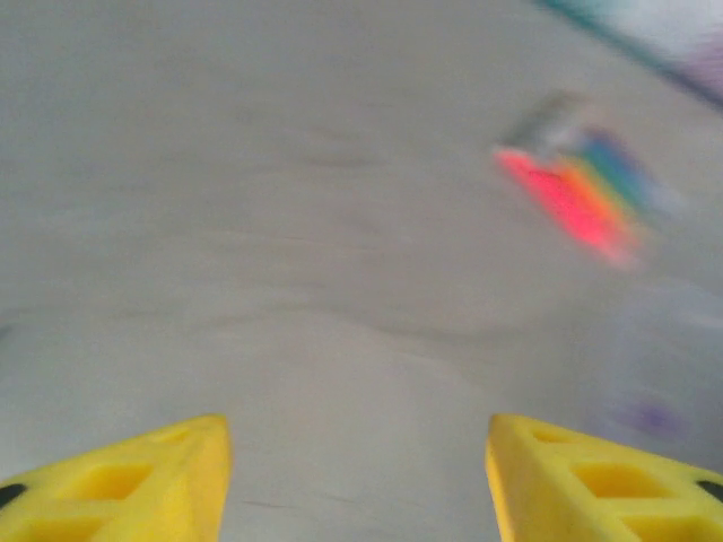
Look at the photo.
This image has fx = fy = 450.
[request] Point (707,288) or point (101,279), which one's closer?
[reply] point (101,279)
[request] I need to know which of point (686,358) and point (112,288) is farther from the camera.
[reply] point (686,358)
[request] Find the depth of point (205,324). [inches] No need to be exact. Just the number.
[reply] 10
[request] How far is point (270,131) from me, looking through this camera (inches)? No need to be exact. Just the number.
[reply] 12
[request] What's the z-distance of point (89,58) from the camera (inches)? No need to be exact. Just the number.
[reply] 12
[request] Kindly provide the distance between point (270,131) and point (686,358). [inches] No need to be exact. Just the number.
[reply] 14
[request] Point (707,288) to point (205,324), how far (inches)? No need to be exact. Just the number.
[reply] 16
